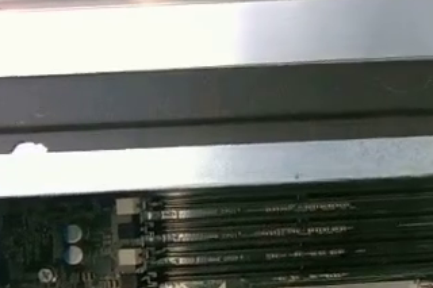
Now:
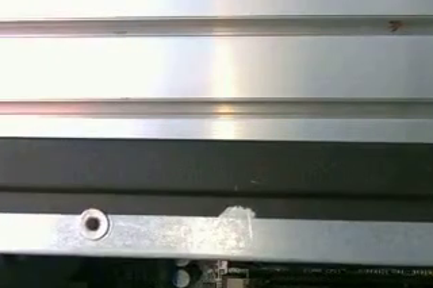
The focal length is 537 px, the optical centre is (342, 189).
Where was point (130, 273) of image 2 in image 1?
[22, 255]
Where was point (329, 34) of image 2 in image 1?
[214, 2]
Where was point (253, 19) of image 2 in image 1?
out of view
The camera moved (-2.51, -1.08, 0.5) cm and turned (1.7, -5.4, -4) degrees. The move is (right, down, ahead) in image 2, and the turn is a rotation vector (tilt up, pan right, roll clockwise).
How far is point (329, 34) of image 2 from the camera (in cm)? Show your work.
Match in image 1: (214, 2)
Lens distortion: small
Corrected for the turn = (214, 2) rotated by (-1.7, 5.4, 4) degrees = (280, 16)
Disparity in x = 280 - 329 = -49 px
Pixels from centre = 280 - 342 = -62 px
Depth = (focal length × move right - pixels from centre × move ahead) / disparity = (537 × (-2.51) - (-62) × 0.5) / (-49) = (-1347.87 - (-31)) / (-49) = -1316.87 / (-49) = 26.9 cm
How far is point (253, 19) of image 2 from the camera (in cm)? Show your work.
Match in image 1: out of view, so can't triangulate
Estimated depth ≈ 26.1 cm
